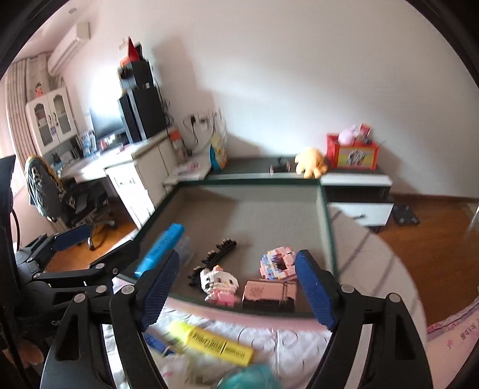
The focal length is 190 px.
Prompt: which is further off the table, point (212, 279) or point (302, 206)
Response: Point (212, 279).

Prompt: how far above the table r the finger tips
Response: 4.2 inches.

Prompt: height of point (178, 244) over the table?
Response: 1.3 inches.

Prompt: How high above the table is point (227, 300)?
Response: 1.3 inches.

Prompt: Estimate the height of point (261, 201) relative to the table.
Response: 0.0 inches.

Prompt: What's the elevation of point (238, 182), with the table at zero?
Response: 1.6 inches.

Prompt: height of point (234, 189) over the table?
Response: 1.1 inches.

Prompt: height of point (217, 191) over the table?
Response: 1.0 inches.

